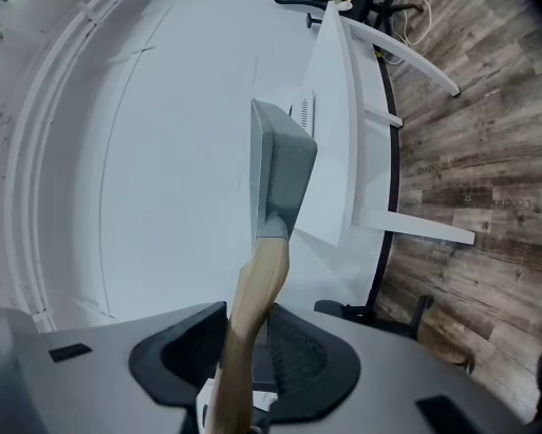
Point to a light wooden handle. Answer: x=250, y=296
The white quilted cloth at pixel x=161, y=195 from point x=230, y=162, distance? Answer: not in this picture
